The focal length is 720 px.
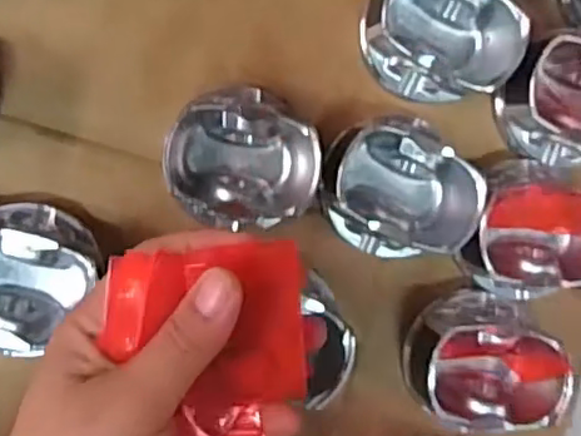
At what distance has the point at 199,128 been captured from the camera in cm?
34.9

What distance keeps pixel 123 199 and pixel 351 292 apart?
0.128 m

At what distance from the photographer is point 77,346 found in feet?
0.853

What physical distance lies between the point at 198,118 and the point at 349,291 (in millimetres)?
121

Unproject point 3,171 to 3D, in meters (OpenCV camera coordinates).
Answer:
(-0.141, -0.023, 0.344)

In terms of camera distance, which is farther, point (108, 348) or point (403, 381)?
point (403, 381)

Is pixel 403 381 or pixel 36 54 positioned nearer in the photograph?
pixel 36 54

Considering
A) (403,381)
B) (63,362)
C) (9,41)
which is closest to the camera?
(63,362)

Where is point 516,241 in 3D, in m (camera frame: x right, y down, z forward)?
(0.115, 0.011, 0.381)

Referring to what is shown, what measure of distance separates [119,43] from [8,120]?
2.60 inches

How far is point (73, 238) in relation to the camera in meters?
0.334

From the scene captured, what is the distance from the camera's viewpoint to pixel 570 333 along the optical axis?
41.0cm

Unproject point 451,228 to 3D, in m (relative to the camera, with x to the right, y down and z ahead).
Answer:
(0.079, 0.005, 0.367)

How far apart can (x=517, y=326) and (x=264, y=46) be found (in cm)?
18.6

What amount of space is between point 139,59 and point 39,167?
2.85 inches

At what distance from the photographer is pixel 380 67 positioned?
0.356 m

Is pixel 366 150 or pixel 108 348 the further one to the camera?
pixel 366 150

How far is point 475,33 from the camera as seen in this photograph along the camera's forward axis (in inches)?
14.64

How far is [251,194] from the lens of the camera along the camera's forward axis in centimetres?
33.7

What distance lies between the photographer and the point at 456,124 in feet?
1.266

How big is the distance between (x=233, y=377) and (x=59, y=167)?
0.469 feet

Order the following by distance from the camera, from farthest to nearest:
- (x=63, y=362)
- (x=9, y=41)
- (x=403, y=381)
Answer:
(x=403, y=381) > (x=9, y=41) > (x=63, y=362)

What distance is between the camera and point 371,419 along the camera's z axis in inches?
15.43
